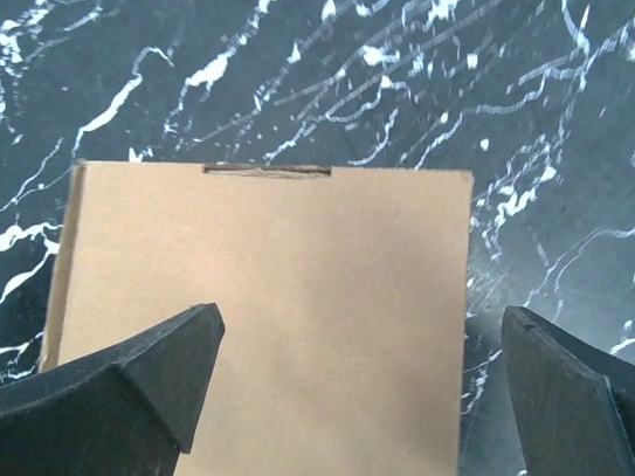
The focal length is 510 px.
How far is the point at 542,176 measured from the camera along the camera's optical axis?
0.839ft

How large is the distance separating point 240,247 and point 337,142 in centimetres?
9.6

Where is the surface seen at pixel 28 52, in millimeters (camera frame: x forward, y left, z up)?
(358, 185, 120)

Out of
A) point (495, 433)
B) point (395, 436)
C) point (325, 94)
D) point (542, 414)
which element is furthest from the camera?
point (325, 94)

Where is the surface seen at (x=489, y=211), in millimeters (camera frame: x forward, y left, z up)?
(260, -91, 14)

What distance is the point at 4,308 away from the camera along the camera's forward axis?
1.087 feet

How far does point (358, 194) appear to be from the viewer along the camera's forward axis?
0.217 meters

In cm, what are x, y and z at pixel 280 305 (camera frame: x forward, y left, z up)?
(21.9, 1.5, -2.9)

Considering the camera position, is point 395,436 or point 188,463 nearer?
point 395,436

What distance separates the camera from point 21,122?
35.0cm

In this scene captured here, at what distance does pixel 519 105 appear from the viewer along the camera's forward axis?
0.265 metres

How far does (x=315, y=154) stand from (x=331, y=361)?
0.129 meters

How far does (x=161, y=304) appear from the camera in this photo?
9.22 inches

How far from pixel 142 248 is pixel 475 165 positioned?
6.74 inches

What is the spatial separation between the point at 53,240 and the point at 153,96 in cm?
10.7

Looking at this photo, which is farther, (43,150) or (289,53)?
(43,150)

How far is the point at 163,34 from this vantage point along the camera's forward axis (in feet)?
1.091

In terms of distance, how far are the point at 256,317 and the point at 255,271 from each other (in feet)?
0.064

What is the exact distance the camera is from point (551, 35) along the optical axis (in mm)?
266

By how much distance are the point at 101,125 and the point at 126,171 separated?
10.2 cm

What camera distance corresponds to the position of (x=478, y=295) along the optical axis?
0.836ft

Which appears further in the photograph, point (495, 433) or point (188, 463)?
point (495, 433)

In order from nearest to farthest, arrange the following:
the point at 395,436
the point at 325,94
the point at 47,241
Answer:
the point at 395,436 → the point at 325,94 → the point at 47,241
